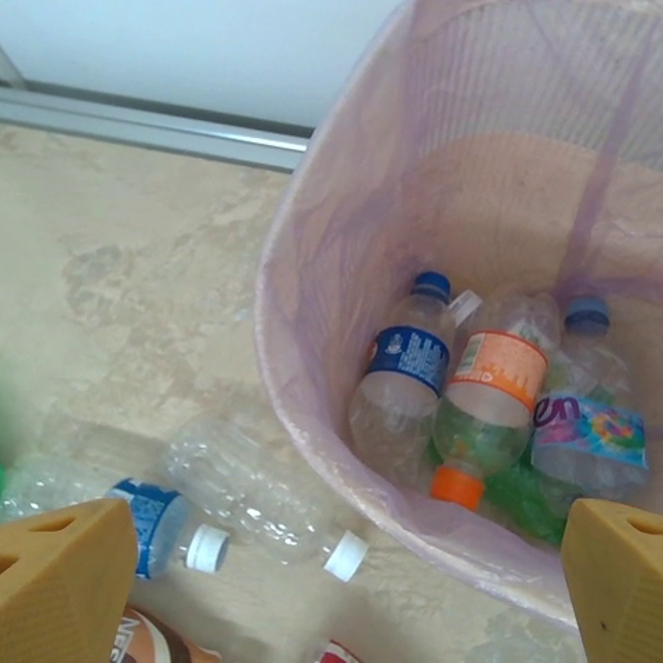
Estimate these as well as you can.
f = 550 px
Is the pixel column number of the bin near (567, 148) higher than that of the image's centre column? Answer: yes
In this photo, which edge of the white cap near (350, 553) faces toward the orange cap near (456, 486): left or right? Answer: right
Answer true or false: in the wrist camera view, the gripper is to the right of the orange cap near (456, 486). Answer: false
